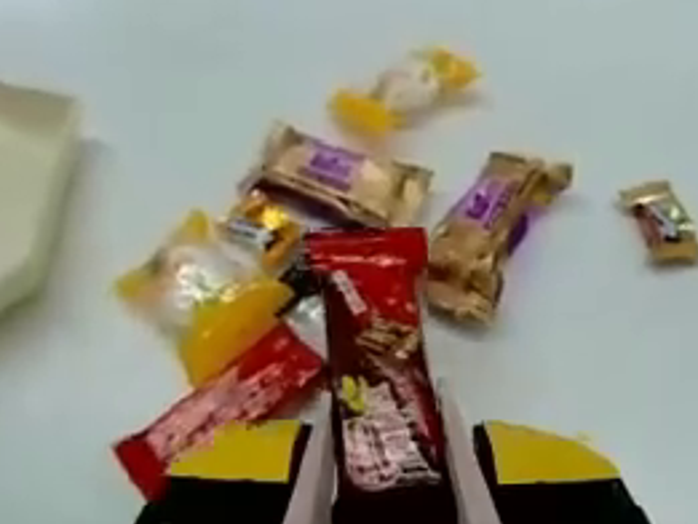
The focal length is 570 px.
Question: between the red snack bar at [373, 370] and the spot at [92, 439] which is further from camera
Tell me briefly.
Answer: The spot at [92, 439] is farther.

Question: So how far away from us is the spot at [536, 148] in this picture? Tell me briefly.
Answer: 10.1 inches.

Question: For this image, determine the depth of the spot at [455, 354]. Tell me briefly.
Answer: Maybe 8.1 inches.

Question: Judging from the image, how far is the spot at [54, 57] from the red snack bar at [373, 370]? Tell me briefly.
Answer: That's roughly 15.5 inches.

